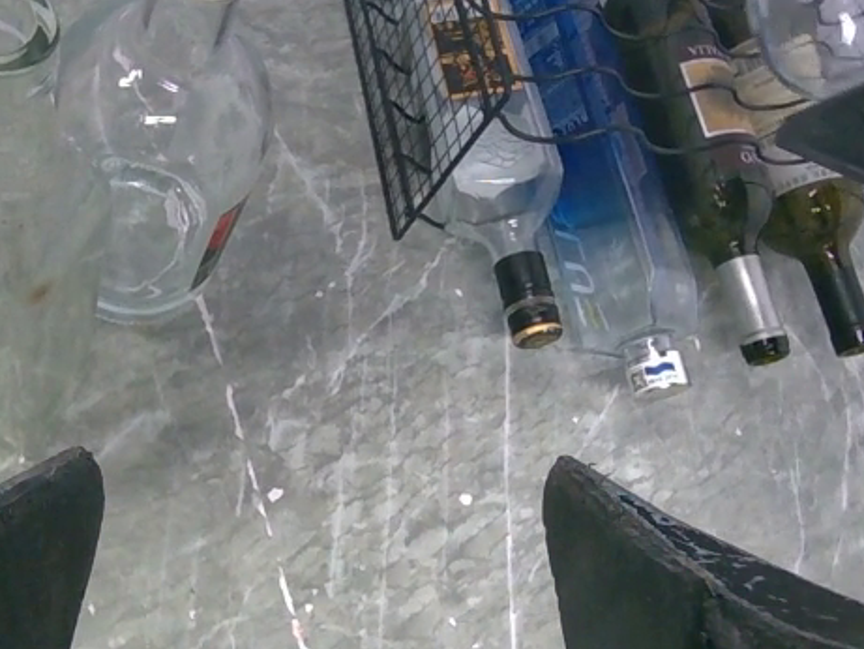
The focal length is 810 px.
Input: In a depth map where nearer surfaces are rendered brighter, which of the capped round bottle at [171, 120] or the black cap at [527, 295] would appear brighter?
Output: The capped round bottle
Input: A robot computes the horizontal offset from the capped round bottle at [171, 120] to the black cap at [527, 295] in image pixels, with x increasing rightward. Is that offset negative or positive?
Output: Positive
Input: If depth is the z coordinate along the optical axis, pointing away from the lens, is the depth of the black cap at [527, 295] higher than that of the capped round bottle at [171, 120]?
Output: Yes
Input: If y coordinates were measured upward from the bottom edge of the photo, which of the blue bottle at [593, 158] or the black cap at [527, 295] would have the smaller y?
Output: The black cap
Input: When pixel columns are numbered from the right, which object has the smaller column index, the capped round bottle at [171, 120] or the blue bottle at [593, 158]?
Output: The blue bottle
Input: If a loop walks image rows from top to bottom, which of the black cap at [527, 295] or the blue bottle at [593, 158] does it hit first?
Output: The blue bottle
